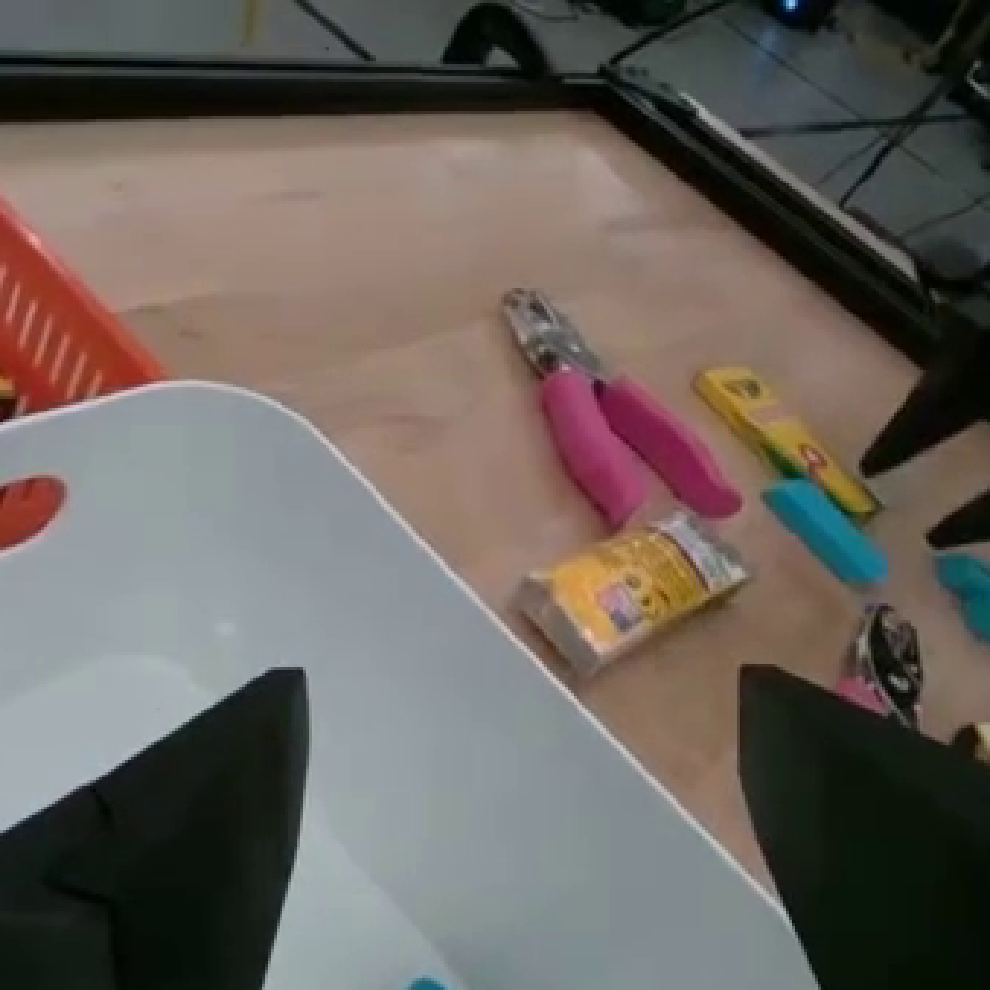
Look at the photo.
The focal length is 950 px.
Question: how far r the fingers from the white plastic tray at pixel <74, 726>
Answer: around 138 mm

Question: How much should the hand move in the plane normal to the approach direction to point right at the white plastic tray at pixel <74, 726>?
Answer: 91 mm to the left, then 58 mm down

